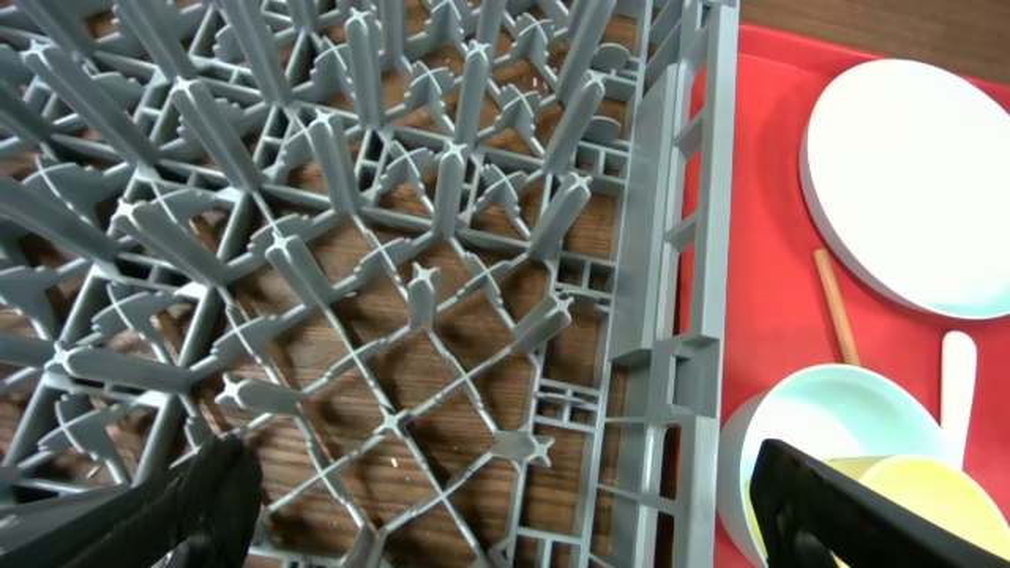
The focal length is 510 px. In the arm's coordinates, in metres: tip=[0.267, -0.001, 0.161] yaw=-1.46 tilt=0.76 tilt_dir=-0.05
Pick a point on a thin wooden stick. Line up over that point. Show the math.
Thin wooden stick: pixel (822, 257)
Spot straight below the gripper: (452, 449)
Error right in the picture ≈ 0.226 m
Error up in the picture ≈ 0.115 m
Picture right, in the arm's axes = (cos(yaw), sin(yaw)) = (cos(-1.46), sin(-1.46)) = (0.111, -0.994)
Picture up, in the arm's axes = (-sin(yaw), cos(yaw)) = (0.994, 0.111)
Move = error right * picture right + error up * picture up = 0.226 * (0.111, -0.994) + 0.115 * (0.994, 0.111) = (0.139, -0.212) m
Goal = tip + move = (0.267, -0.001) + (0.139, -0.212) = (0.406, -0.213) m
Length of the move = sqrt(0.139^2 + (-0.212)^2) = 0.254 m
Lined up before moving (within 0.02 m)? 0.254 >= 0.02, so no
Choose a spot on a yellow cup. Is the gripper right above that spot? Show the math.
Yellow cup: pixel (931, 488)
Spot straight below the gripper: (452, 449)
Error right in the picture ≈ 0.185 m
Error up in the picture ≈ -0.013 m
Picture right, in the arm's axes = (cos(yaw), sin(yaw)) = (cos(-1.46), sin(-1.46)) = (0.111, -0.994)
Picture up, in the arm's axes = (-sin(yaw), cos(yaw)) = (0.994, 0.111)
Move = error right * picture right + error up * picture up = 0.185 * (0.111, -0.994) + (-0.013) * (0.994, 0.111) = (0.008, -0.185) m
Goal = tip + move = (0.267, -0.001) + (0.008, -0.185) = (0.275, -0.186) m
Length of the move = sqrt(0.008^2 + (-0.185)^2) = 0.185 m
Lined up (within 0.02 m)? 0.185 >= 0.02, so no
